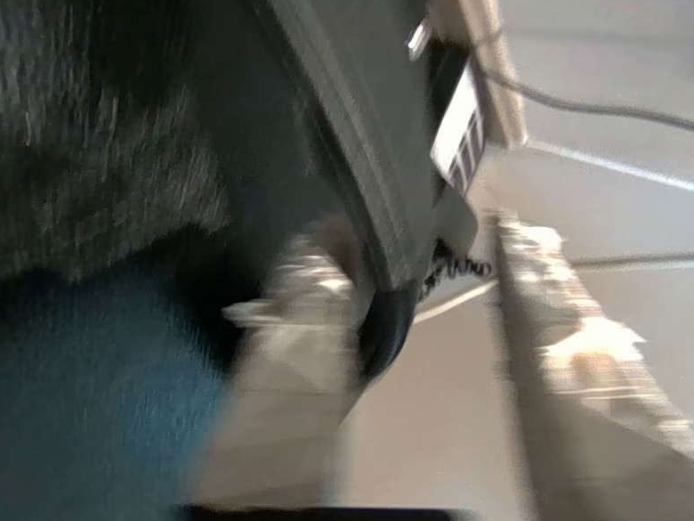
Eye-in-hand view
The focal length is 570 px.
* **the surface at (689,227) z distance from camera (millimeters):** 544
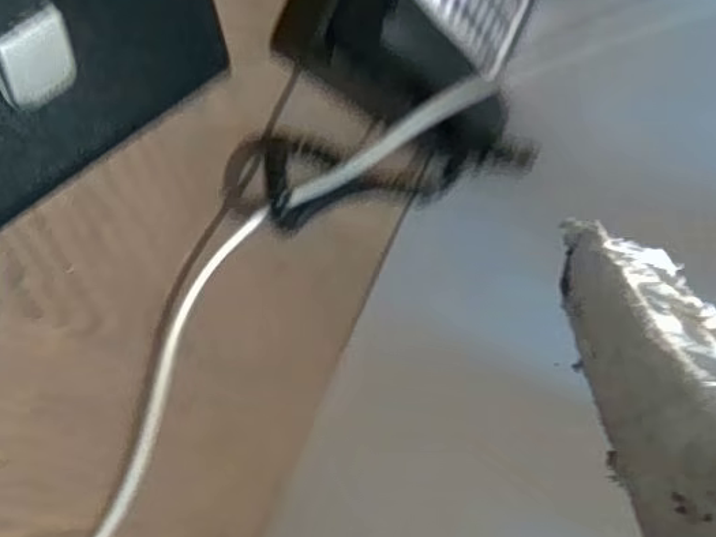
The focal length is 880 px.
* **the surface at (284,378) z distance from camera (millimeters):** 690
